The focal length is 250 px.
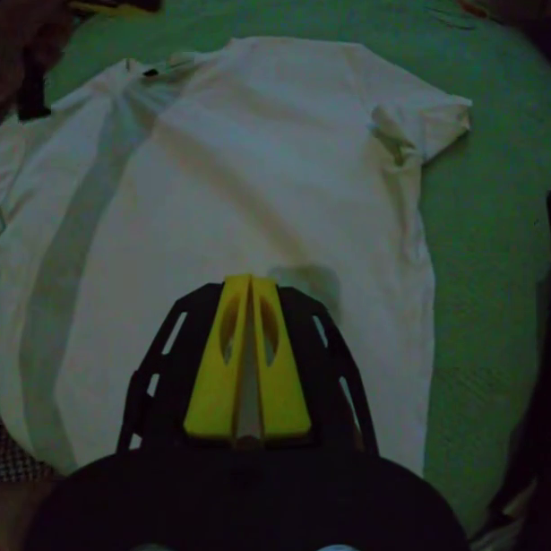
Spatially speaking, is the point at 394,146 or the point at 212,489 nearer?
the point at 212,489

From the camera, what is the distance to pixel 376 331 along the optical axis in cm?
23.4

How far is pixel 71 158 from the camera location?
0.323 meters

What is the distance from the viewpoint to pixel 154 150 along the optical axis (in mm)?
303

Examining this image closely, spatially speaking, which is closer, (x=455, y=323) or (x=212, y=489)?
(x=212, y=489)

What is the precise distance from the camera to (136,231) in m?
0.280

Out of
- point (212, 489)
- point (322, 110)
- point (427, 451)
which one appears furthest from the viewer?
point (322, 110)

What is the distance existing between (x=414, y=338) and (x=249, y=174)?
256 millimetres

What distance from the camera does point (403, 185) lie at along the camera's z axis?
0.868ft

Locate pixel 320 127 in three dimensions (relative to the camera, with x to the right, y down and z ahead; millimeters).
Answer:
(59, -187, 289)

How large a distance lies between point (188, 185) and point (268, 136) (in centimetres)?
11.7

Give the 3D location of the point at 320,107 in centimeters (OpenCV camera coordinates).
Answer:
(6.3, -22.4, 29.5)

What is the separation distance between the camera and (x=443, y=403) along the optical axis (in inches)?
8.51

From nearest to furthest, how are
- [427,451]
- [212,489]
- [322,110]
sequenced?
1. [212,489]
2. [427,451]
3. [322,110]

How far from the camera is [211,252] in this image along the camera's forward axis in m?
0.269

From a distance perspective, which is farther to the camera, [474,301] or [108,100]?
[108,100]

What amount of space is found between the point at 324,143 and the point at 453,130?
211 mm

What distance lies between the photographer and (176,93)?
1.021ft

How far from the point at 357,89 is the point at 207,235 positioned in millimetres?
296

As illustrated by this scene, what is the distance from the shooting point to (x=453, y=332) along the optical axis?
0.231 m

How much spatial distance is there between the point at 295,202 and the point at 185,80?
0.937ft

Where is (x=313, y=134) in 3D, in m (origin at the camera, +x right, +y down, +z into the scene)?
(0.049, -0.175, 0.288)

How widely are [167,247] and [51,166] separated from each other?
0.344 meters
